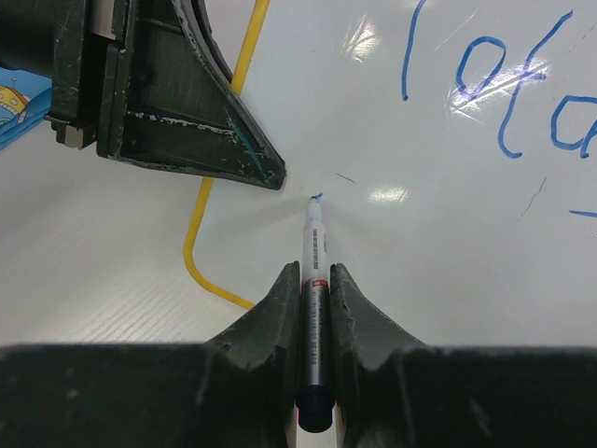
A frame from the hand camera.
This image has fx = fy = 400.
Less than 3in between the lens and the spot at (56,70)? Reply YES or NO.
NO
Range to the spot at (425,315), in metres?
0.233m
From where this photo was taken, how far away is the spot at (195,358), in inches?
1.4in
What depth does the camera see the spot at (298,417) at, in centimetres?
9.4cm
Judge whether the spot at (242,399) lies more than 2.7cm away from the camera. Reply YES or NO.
YES
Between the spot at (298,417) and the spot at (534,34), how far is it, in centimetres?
16.8cm
